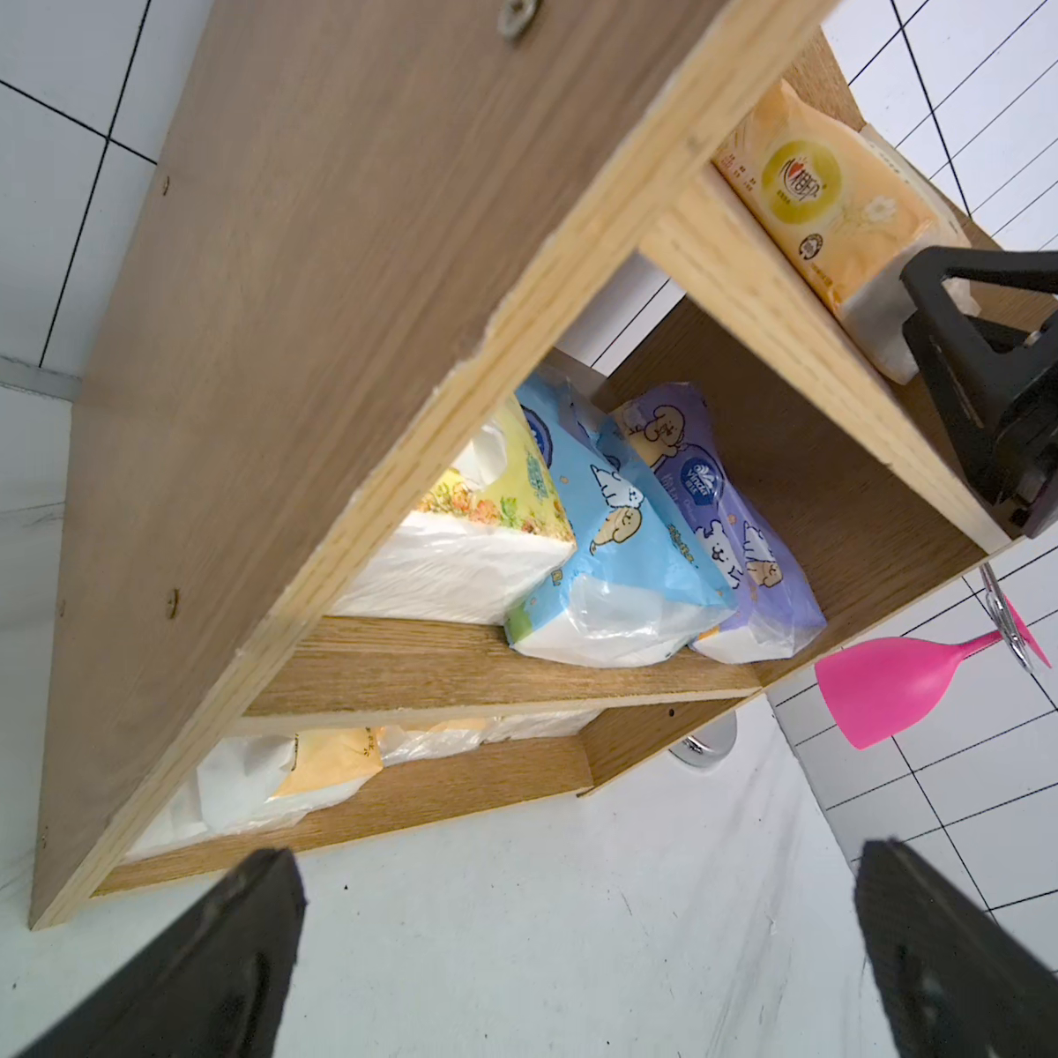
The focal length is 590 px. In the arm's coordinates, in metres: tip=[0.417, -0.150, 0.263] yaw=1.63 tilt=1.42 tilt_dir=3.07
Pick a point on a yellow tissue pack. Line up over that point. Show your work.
Yellow tissue pack: pixel (847, 211)
Spot straight below the gripper: below the picture
Gap right in the picture ≈ 0.063 m
Gap up in the picture ≈ 0.234 m
Picture right, in the arm's axes = (cos(yaw), sin(yaw)) = (cos(1.63), sin(1.63)) = (-0.059, 0.998)
Picture up, in the arm's axes = (-sin(yaw), cos(yaw)) = (-0.998, -0.059)
Move = gap right × picture right + gap up × picture up = 0.063 × (-0.059, 0.998) + 0.234 × (-0.998, -0.059) = (-0.237, 0.049) m
New position = tip + move = (0.417, -0.150) + (-0.237, 0.049) = (0.180, -0.101) m
Distance to move = √((-0.237)² + 0.049²) = 0.242 m
Lined up before the move (within 0.02 m)? 0.242 ≥ 0.02, so no
